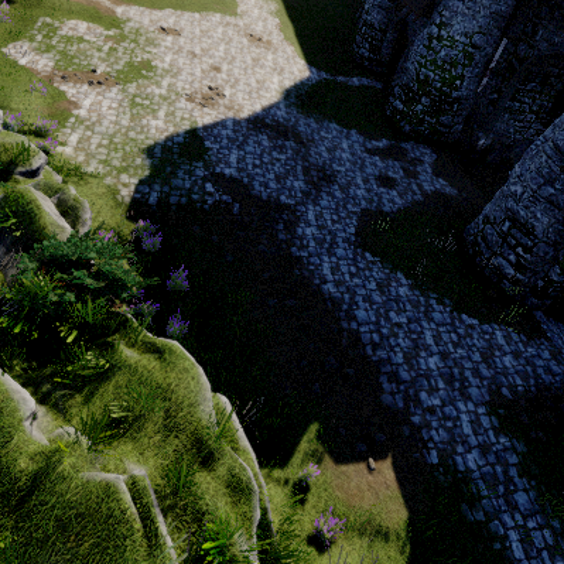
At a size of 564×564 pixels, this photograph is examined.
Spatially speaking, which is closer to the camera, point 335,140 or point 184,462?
point 184,462

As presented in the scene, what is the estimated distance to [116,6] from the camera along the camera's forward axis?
25.5 meters

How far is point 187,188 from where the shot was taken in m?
15.9

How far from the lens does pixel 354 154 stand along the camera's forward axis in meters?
20.7

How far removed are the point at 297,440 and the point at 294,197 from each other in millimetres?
9418

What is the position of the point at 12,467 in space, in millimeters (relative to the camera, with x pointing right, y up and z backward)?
(-3762, -2562, -7118)

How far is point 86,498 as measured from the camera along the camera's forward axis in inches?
273

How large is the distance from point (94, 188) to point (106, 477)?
32.6 ft

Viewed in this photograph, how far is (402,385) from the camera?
1255cm

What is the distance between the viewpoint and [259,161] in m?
18.1

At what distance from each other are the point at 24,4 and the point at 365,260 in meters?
21.3

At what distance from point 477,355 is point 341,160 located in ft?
34.7

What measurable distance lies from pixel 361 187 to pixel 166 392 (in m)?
13.4

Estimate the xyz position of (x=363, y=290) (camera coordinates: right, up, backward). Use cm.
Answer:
(274, -21, -1465)

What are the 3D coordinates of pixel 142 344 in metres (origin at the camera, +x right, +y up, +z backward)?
(-2.67, -1.15, -9.33)

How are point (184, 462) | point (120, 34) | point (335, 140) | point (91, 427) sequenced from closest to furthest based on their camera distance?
point (184, 462)
point (91, 427)
point (335, 140)
point (120, 34)

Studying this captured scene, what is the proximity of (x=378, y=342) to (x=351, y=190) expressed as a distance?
7.78m

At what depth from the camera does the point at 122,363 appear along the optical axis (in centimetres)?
878

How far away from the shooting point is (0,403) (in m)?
7.62

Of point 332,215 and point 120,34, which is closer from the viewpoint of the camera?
point 332,215

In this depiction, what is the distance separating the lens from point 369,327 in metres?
13.7

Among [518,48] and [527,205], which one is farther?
[518,48]

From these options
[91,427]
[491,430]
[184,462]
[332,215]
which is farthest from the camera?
[332,215]
